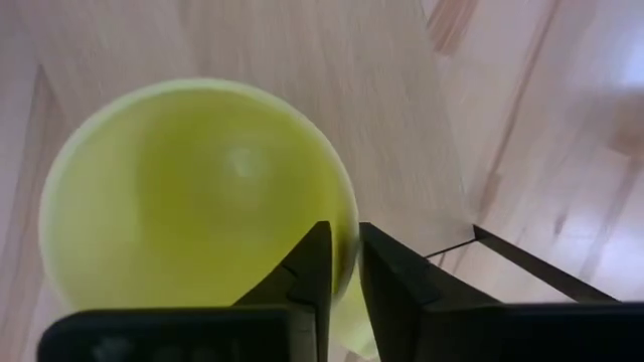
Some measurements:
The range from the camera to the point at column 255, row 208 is 14 cm.
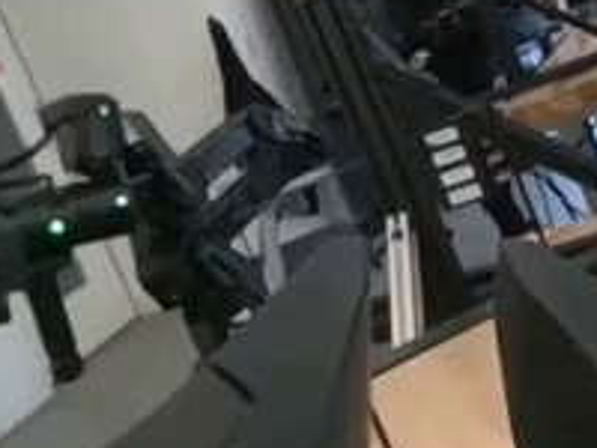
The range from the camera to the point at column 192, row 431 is 7 cm.
